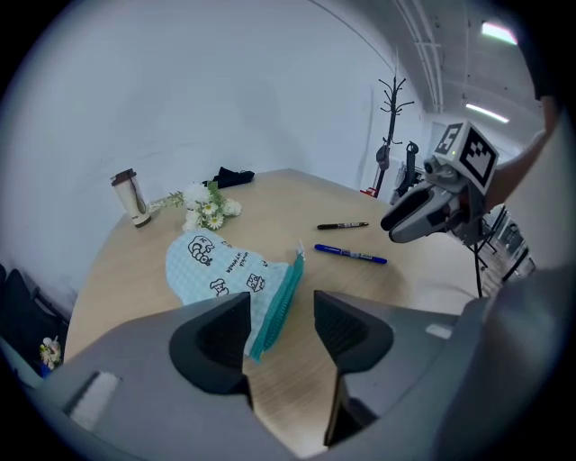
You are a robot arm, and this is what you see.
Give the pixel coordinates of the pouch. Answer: (221, 269)
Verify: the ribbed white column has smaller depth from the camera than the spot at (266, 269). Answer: No ribbed white column in view.
